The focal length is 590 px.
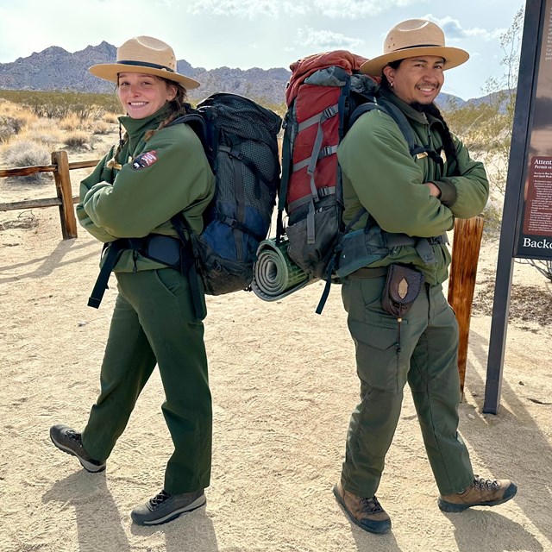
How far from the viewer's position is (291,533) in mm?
2729

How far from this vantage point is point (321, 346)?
485cm

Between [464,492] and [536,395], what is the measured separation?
5.07 feet

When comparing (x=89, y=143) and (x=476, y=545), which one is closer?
(x=476, y=545)

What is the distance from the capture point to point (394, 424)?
2633mm

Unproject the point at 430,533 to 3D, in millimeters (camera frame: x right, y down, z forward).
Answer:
(713, 1186, 2717)

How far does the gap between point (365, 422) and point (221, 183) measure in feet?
4.06

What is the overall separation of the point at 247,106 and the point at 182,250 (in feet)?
2.35

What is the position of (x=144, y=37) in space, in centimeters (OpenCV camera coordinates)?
(-59, -107, 265)

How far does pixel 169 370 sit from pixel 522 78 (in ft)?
8.12

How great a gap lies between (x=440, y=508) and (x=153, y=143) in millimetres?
2173

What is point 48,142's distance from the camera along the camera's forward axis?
1822cm

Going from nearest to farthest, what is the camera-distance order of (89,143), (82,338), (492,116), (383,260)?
(383,260), (82,338), (492,116), (89,143)

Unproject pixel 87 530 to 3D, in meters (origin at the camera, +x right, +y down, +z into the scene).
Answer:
(-0.88, 1.18, 2.75)

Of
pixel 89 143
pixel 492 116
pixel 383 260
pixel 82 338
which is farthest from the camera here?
pixel 89 143

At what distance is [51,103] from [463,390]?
106ft

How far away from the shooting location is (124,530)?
2.75 metres

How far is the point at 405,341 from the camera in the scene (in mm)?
2500

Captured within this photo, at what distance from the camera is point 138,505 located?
2867mm

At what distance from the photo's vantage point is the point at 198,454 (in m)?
2.77

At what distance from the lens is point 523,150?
11.0 ft

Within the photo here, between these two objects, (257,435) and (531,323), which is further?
(531,323)

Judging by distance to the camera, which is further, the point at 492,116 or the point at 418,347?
the point at 492,116
